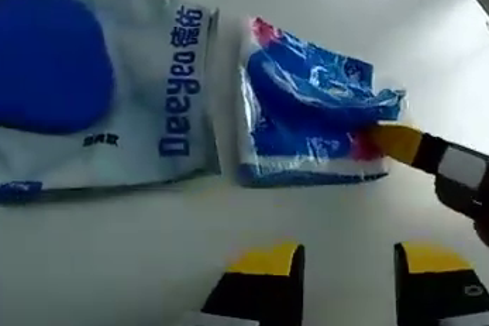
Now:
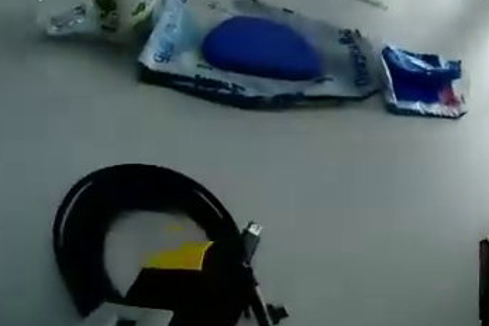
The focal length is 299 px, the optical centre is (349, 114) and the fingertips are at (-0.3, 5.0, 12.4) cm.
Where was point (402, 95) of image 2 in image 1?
[275, 144]
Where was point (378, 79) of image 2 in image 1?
[211, 136]
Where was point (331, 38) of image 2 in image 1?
[159, 31]
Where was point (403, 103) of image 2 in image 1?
[273, 161]
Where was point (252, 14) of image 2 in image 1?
out of view
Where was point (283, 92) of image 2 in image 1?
[22, 173]
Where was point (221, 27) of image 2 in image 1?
out of view
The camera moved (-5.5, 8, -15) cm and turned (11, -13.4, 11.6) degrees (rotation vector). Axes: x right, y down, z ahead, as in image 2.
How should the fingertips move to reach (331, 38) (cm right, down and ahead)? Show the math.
In image 1: (159, 31)
Lens distortion: too large to triangulate
Depth by eye ≈ 30.5 cm
Right of the camera ≈ -1.9 cm
Down from the camera ≈ -7.9 cm
Offset = (right, down, depth) - fingertips = (-1.9, -7.9, 30.5) - (-0.3, 5.0, 12.4) = (-1.6, -12.9, 18.1) cm
Between the fingers? no
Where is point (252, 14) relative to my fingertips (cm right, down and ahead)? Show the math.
In image 1: out of view, so can't triangulate
Depth by eye ≈ 27.2 cm
Right of the camera ≈ -9.5 cm
Down from the camera ≈ -9.8 cm
Offset = (right, down, depth) - fingertips = (-9.5, -9.8, 27.2) - (-0.3, 5.0, 12.4) = (-9.2, -14.8, 14.8) cm
Between the fingers? no
